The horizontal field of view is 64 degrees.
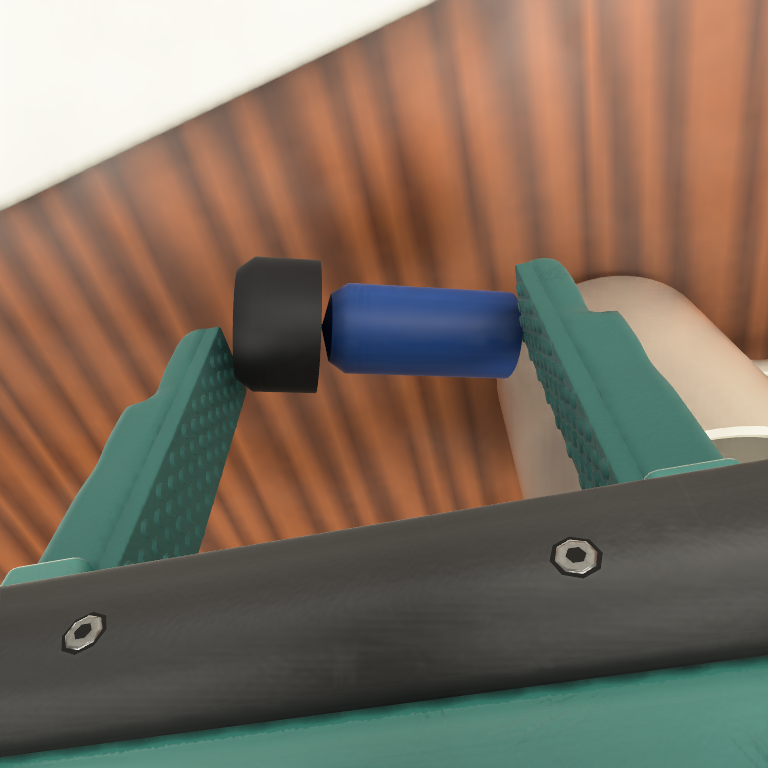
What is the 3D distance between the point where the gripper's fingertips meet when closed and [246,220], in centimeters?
7.3

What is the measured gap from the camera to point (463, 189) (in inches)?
7.60

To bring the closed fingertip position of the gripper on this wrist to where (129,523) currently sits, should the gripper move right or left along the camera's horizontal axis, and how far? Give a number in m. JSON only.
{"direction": "left", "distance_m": 0.037}

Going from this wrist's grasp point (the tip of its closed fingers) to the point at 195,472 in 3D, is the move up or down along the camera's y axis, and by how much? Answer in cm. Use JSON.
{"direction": "down", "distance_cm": 3.0}

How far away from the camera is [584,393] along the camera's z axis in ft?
0.324

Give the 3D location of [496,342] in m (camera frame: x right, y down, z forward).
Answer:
(0.027, -0.010, 0.146)

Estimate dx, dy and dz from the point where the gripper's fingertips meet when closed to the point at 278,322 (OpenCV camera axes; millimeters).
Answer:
(-20, 0, -20)

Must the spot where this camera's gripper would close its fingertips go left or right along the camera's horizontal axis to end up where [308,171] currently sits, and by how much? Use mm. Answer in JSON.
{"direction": "left", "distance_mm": 20}

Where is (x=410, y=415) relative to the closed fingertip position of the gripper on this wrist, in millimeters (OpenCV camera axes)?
(13, 26, 90)

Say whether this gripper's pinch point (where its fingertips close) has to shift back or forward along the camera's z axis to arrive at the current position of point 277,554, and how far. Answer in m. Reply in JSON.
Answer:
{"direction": "back", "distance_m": 0.085}

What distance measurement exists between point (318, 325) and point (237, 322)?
0.057 feet

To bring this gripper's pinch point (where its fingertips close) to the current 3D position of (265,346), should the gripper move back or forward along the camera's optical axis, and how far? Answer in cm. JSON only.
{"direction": "back", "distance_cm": 1.9}

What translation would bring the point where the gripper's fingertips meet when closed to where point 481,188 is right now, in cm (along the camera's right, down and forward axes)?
(3.3, -4.8, 4.1)

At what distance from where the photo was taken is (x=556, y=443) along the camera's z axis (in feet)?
0.534

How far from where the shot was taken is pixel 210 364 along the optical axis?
0.140 metres

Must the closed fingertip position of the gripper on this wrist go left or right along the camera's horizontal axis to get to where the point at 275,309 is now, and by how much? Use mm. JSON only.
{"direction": "left", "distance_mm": 21}

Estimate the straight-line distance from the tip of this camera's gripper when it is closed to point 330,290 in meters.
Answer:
0.065

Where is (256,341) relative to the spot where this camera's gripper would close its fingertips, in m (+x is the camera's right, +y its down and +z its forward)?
(-0.025, 0.004, -0.020)

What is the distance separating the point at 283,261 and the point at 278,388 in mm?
29

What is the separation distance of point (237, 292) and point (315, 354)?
22 mm
